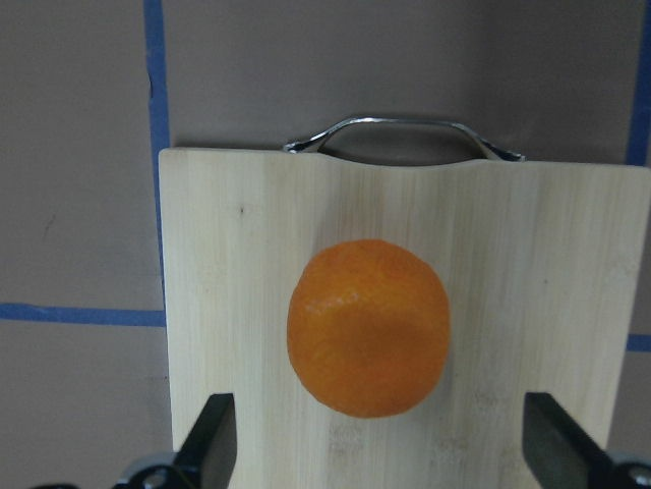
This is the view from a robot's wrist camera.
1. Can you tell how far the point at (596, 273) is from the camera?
23.3 centimetres
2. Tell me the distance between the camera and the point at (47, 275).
27.6 centimetres
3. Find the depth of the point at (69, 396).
29.6 centimetres
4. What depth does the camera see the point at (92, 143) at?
25.4 centimetres
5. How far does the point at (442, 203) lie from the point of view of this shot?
23.4 centimetres
